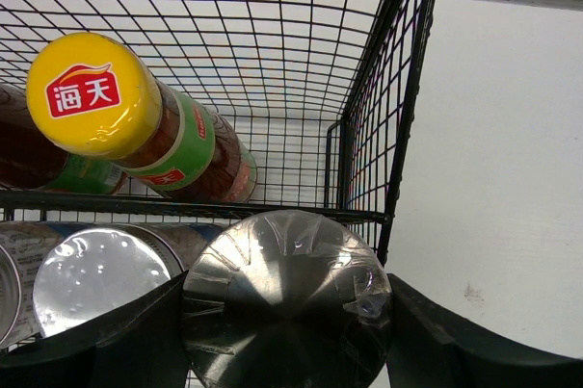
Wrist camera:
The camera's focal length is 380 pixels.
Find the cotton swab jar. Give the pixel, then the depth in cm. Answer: I can't answer that: there isn't a cotton swab jar in the photo.
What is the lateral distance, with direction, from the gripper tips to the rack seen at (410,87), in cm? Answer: 3.8 cm right or so.
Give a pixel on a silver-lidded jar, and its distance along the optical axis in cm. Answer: (284,318), 10.7 cm
